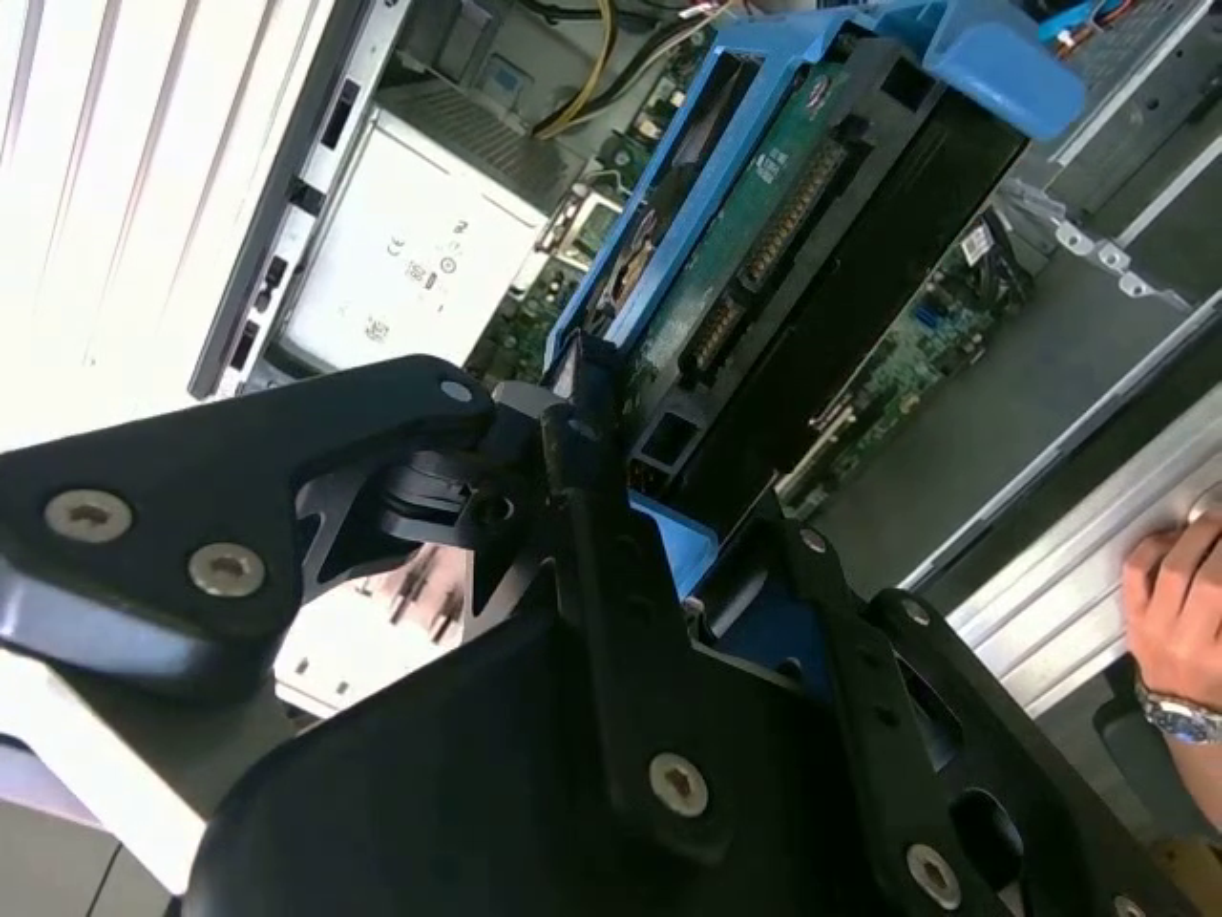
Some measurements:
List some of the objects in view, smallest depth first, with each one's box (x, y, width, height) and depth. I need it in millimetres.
1. green circuit board: [626, 63, 218, 352]; 116 mm
2. open metal computer case: [195, 0, 1027, 716]; 338 mm
3. green circuit board: [598, 31, 114, 156]; 422 mm
4. green circuit board: [781, 246, 242, 274]; 457 mm
5. green circuit board: [466, 260, 118, 126]; 484 mm
6. metal wristwatch: [1136, 676, 86, 69]; 552 mm

